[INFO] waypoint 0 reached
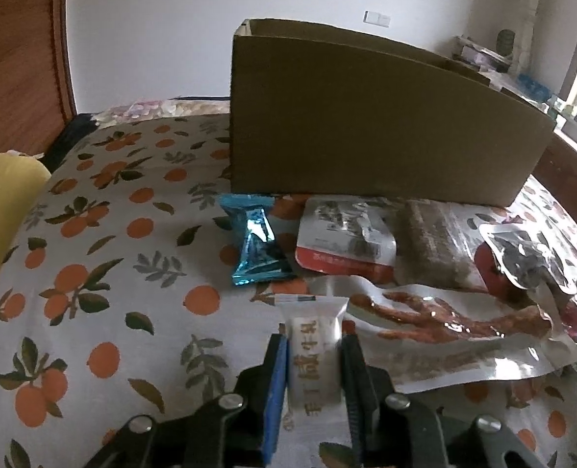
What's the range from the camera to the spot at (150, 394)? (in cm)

Approx. 11.9 cm

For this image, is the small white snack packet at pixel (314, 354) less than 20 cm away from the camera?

Yep

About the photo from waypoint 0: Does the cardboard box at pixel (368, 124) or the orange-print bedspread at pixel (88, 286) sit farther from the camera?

The cardboard box

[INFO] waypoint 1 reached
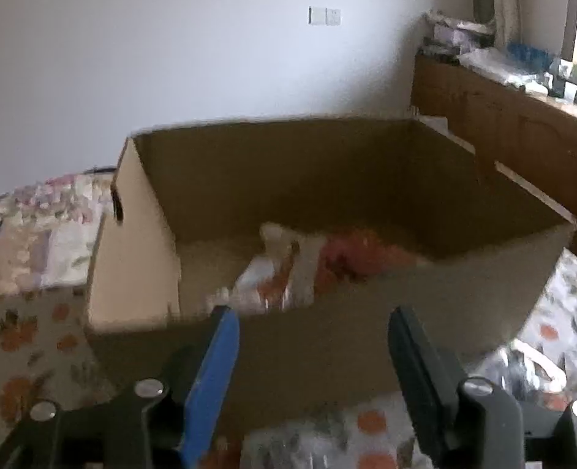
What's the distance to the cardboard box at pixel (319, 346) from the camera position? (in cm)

Approx. 18.1 cm

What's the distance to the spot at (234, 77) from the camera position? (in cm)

Approx. 177.3 cm

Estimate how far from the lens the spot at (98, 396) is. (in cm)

Approx. 23.8 cm

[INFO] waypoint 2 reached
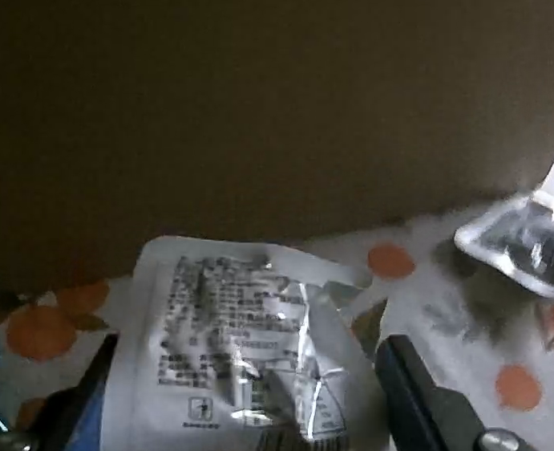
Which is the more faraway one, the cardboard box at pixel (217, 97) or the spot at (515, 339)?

The spot at (515, 339)

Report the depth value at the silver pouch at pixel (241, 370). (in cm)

Approx. 10.1 cm

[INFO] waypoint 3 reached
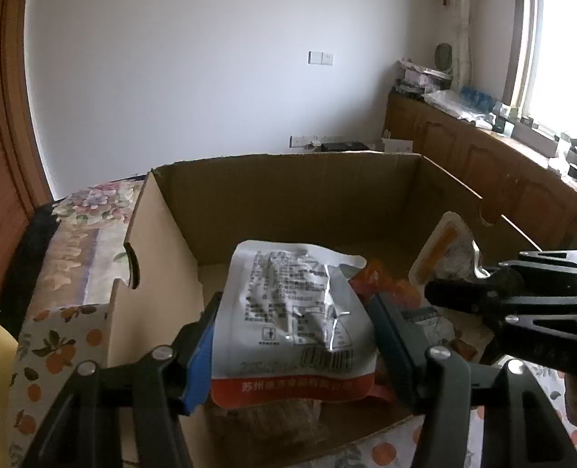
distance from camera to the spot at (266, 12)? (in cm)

Approx. 128.1 cm

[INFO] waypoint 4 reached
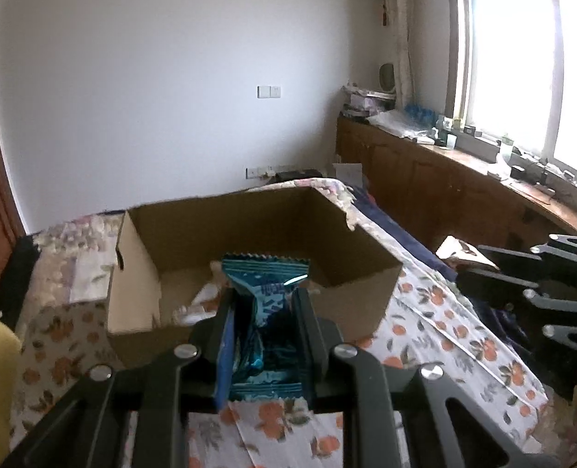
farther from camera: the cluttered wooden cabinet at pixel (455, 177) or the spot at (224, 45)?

The spot at (224, 45)

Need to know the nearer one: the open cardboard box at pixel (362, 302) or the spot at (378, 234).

The open cardboard box at pixel (362, 302)

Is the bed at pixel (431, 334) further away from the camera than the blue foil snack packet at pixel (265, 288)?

Yep

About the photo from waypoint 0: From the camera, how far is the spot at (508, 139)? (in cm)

Approx. 21.4 cm

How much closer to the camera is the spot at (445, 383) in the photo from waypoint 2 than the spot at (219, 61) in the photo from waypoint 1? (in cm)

154.0 cm

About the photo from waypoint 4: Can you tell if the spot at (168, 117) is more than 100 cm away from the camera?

Yep

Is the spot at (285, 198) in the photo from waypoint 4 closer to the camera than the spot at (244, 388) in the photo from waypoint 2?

Nope

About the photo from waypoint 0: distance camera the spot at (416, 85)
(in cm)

Approx. 18.0 cm

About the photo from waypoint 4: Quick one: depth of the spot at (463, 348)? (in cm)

Approx. 33.5 cm

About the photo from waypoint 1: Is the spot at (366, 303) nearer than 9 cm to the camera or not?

Nope

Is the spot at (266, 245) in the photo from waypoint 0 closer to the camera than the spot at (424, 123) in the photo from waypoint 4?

Yep

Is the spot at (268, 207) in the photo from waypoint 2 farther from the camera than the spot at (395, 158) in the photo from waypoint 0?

Nope

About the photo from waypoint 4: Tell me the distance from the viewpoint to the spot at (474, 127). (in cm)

Approx. 146.9 cm

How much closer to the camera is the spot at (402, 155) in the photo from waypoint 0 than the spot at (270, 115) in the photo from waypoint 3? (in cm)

150.9 cm

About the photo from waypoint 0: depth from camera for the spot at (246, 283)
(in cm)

Approx. 17.4 cm

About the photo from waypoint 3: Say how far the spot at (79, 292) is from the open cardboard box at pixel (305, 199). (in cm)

Approx. 57.9 cm

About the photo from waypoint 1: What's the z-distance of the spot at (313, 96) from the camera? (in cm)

Approx. 195.7 cm

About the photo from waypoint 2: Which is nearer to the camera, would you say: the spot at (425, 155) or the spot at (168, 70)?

The spot at (168, 70)

